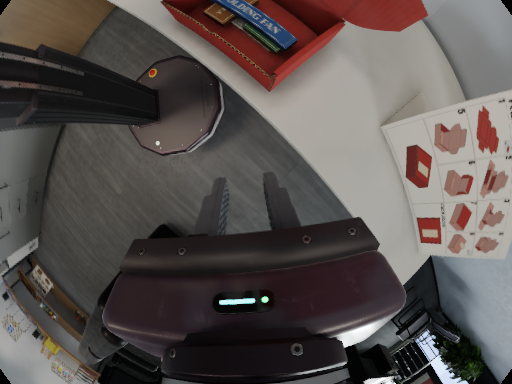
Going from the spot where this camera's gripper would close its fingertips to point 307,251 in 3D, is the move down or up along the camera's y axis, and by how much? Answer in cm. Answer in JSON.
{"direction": "down", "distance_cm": 2.8}

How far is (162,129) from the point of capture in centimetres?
79.1

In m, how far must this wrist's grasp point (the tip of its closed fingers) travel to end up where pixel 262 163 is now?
0.969

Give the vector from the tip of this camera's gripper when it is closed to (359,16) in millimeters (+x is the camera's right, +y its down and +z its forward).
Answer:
(158, -246, -10)

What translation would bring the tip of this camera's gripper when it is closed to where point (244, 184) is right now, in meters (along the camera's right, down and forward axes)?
(-0.061, -0.040, 0.985)

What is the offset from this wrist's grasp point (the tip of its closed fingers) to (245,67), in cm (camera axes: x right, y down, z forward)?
(-0.7, -18.8, 8.4)

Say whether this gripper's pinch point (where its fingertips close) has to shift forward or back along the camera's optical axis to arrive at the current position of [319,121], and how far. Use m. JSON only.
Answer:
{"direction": "forward", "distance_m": 0.139}

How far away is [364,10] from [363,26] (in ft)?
0.098

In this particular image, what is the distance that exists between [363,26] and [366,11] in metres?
0.029

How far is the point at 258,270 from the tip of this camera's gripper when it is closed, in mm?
107

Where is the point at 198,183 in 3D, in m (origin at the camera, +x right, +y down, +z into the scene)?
(-0.360, -0.053, 1.135)

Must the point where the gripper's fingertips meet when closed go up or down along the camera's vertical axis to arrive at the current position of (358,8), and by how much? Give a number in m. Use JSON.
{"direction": "up", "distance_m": 0.250}

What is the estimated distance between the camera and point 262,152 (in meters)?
1.100

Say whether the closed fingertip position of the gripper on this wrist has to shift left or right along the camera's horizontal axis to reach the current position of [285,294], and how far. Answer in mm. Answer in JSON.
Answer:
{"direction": "right", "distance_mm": 18}

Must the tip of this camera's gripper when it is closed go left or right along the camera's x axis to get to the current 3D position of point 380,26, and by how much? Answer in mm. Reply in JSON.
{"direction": "right", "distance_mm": 182}

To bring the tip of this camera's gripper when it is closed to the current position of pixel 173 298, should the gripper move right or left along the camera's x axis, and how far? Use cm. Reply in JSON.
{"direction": "left", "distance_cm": 1.8}

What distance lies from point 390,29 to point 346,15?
0.072m

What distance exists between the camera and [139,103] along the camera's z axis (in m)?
0.597

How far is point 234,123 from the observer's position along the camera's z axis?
3.433ft

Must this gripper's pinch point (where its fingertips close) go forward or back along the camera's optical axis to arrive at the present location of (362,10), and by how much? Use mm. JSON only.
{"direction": "back", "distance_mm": 23}
